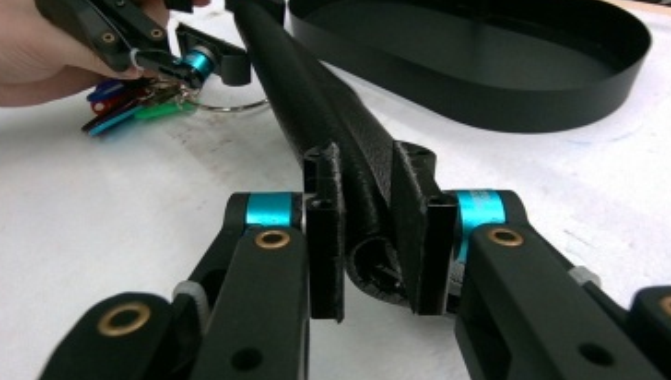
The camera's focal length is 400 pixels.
Query: Would the tube located at <312, 96> be more than 0.066 meters from the camera in this shot? Reply YES or NO.
Result: YES
Query: what depth is pixel <105, 95> at
Result: Around 0.30 meters
Query: Is pixel <334, 214> less than 0.05 meters away from where the picture was taken? Reply YES or NO.
Result: NO
Query: From the camera, how far is pixel <561, 281>?
Result: Around 0.06 meters
